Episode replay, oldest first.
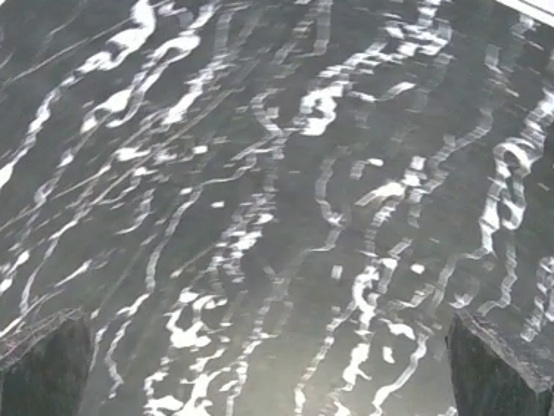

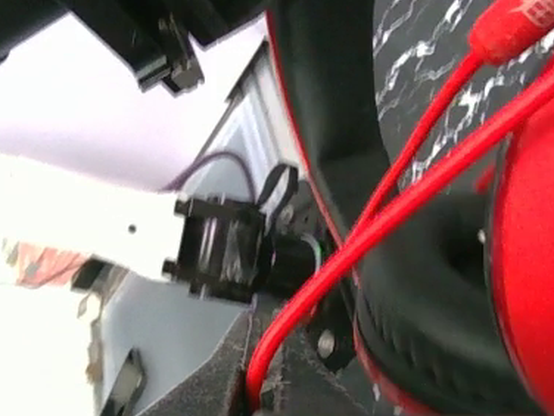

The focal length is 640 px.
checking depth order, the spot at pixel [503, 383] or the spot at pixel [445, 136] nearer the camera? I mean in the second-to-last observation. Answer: Should be the spot at pixel [503, 383].
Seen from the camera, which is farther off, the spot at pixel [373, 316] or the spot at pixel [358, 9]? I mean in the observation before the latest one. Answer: The spot at pixel [358, 9] is further.
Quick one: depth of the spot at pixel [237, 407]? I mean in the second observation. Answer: Roughly 8.6 cm.
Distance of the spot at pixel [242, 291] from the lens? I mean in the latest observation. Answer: 50.5 cm.
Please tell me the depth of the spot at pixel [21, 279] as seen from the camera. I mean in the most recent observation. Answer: 109.9 cm, roughly.
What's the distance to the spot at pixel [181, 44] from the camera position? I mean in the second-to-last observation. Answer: The spot at pixel [181, 44] sits about 54.2 cm away.
